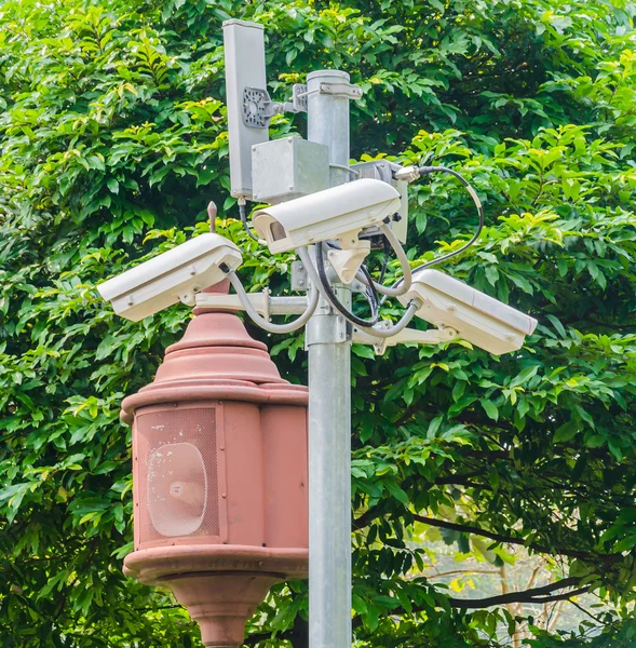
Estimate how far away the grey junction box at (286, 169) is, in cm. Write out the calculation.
Opposite edges: (251, 170), (330, 170)
Physical size ≈ 26.0 cm
Size in pixels = 330 − 251 = 79 px
Focal length ≈ 2530 px
Depth = focal length × physical size / size in pixels = 2530 × 26.0 / 79 = 832.7 cm
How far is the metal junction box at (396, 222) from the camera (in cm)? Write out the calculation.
Opposite edges: (388, 160), (403, 244)
Physical size ≈ 29.9 cm
Size in pixels = √((403 − 388)² + (244 − 160)²) = 85 px
Depth = focal length × physical size / size in pixels = 2530 × 29.9 / 85 = 890.0 cm
